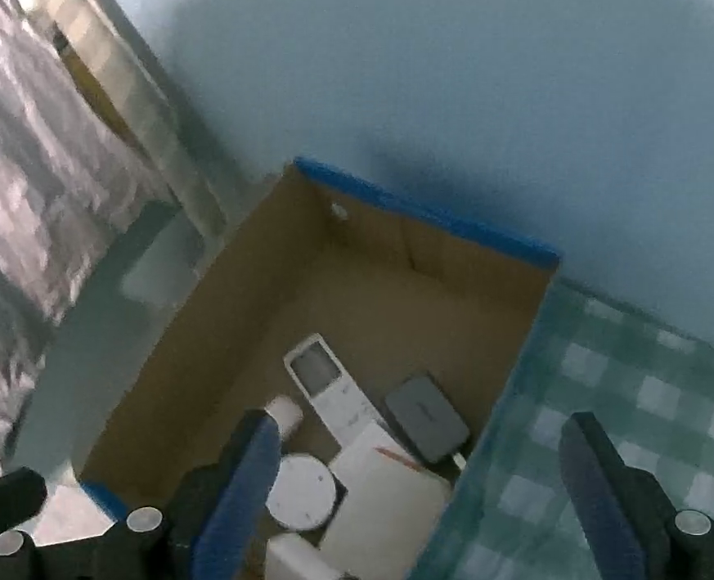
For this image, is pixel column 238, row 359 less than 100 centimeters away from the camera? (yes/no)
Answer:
Yes
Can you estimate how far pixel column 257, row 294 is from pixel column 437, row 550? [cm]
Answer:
Approx. 25.5 centimeters
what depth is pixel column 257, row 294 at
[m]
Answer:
Approx. 0.435 meters
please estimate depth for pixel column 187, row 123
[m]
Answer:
Approx. 0.623 meters
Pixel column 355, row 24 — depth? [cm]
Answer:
Approx. 32.8 centimeters
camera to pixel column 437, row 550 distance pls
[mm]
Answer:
Approx. 335 millimeters
